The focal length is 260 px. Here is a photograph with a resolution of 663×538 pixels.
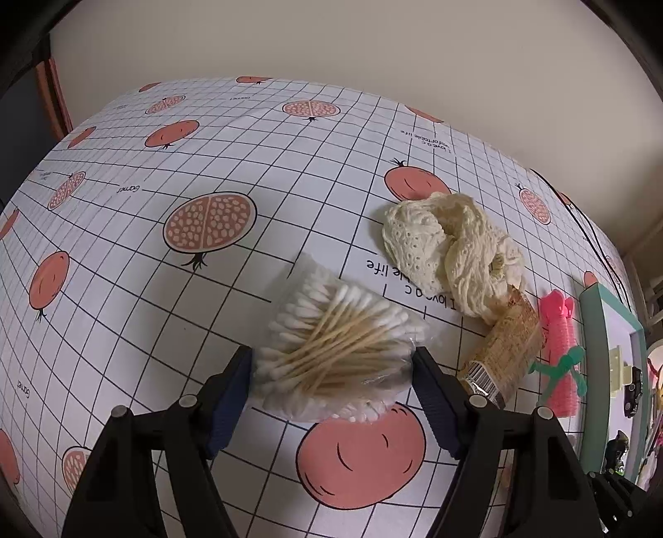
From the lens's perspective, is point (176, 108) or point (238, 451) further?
point (176, 108)

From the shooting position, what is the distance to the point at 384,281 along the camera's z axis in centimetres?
15.9

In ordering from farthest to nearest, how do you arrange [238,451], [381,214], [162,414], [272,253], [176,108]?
[176,108] → [381,214] → [272,253] → [238,451] → [162,414]

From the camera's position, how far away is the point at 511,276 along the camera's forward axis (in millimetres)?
147

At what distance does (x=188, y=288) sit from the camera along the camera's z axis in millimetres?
140

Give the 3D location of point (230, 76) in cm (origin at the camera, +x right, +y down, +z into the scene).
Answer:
(-18.5, -38.6, 32.6)

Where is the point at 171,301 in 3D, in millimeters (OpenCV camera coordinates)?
(-97, 10, 134)

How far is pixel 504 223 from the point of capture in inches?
8.36

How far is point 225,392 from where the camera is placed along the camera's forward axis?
0.076 meters

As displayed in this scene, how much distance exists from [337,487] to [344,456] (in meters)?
0.018

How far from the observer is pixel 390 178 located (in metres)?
0.212

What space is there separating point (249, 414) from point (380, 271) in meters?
0.116

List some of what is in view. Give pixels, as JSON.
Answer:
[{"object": "plain cream wall", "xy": [332, 50]}]

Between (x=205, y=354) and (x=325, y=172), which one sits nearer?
(x=205, y=354)

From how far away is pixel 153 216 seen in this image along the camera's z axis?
162 millimetres

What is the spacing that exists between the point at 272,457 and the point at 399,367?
0.077 meters

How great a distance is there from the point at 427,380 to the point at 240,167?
0.210 metres

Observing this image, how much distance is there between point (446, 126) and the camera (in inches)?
11.92
